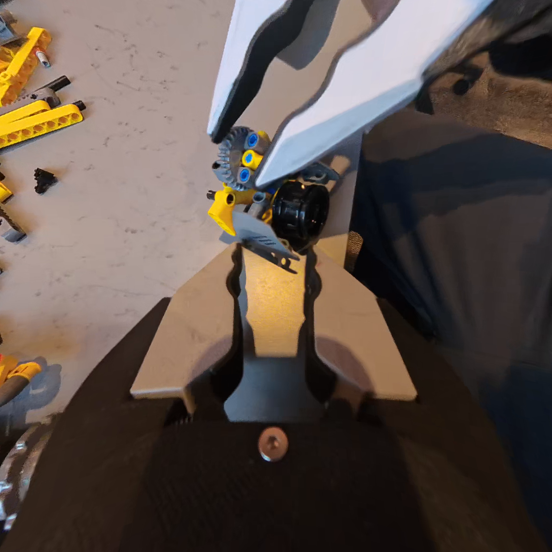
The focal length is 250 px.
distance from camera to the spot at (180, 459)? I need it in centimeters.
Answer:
approx. 4.8 centimeters
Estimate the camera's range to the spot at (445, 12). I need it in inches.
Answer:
approx. 2.6 inches
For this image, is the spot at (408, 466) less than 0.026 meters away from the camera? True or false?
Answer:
false
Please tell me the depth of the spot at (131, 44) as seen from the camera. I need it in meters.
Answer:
approx. 0.188 meters
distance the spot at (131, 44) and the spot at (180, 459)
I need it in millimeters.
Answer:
approx. 273 millimeters
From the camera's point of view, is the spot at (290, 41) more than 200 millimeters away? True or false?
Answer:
false
